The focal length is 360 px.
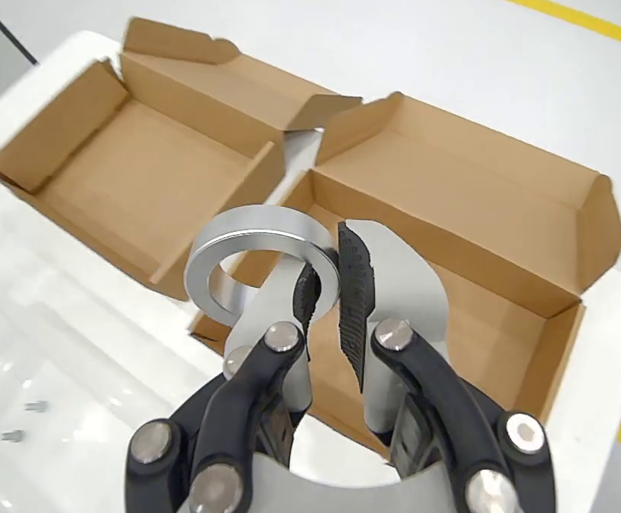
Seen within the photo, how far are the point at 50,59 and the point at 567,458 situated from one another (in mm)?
958

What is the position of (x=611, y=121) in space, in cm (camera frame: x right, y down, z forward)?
(116.3, -52.9, 122.5)

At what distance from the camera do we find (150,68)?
0.526 m

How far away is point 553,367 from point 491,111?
1310mm

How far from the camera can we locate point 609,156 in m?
1.180

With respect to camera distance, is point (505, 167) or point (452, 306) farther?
point (505, 167)

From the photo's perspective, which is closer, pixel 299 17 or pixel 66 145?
pixel 66 145

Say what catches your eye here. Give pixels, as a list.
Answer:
- silver metal ring (257, 256)

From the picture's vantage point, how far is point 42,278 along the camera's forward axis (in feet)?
1.622

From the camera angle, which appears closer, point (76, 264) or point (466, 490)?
point (466, 490)

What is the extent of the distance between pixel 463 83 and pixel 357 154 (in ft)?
4.064

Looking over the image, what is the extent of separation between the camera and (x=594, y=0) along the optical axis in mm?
1452

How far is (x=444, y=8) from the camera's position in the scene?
155.0 centimetres

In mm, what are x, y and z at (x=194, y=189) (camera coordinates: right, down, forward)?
(-160, -90, 510)

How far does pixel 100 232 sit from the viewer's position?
0.505 metres

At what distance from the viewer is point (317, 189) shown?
44.2 cm

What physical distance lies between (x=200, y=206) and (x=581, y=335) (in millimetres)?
491

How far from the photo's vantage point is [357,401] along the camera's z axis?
378 millimetres
